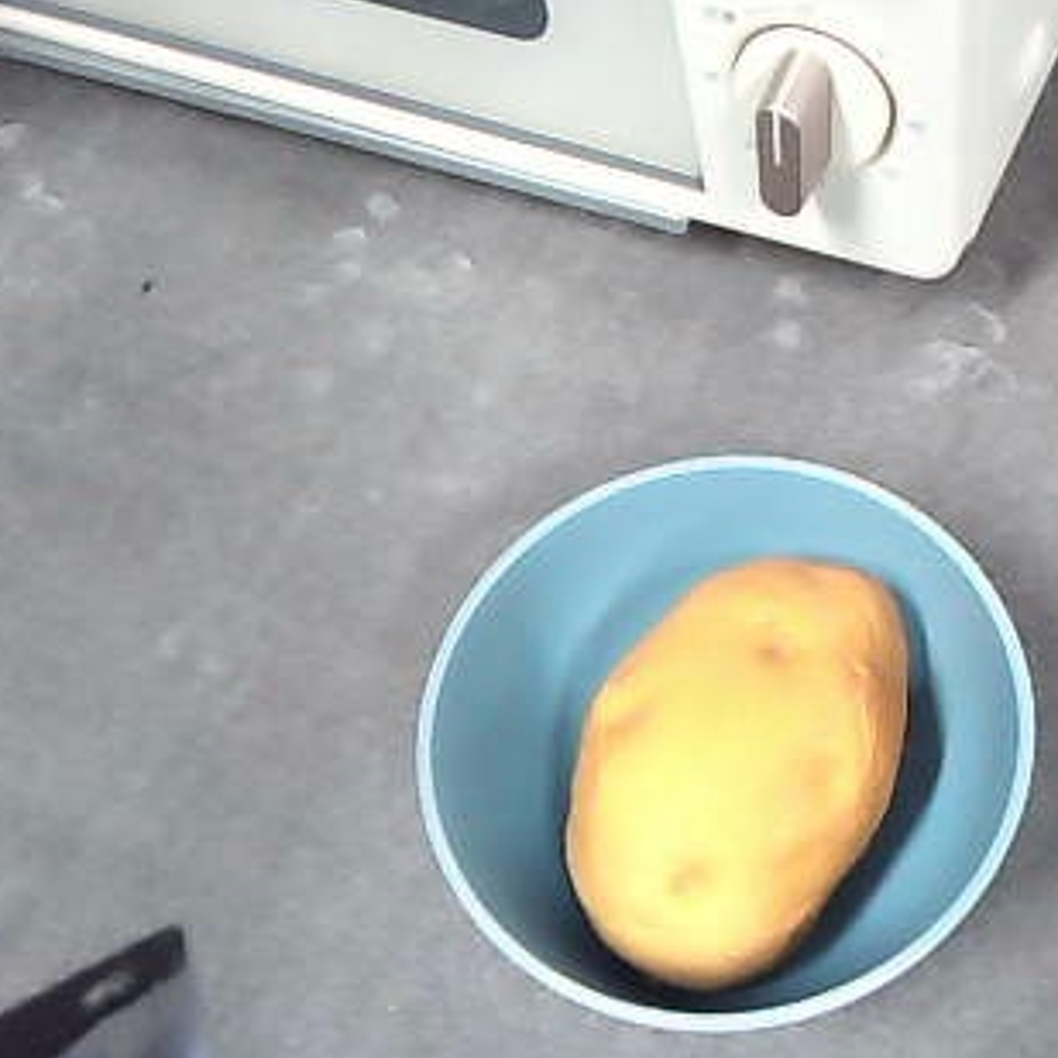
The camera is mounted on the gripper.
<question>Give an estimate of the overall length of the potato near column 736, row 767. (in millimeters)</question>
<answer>about 91 mm</answer>
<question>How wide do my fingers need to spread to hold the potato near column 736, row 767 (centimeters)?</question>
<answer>about 6.5 cm</answer>
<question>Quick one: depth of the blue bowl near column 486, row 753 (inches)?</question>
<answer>about 12.8 in</answer>
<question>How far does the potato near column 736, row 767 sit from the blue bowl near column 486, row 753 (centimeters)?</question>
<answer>about 6.0 cm</answer>
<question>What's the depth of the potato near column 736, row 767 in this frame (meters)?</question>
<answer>about 0.295 m</answer>
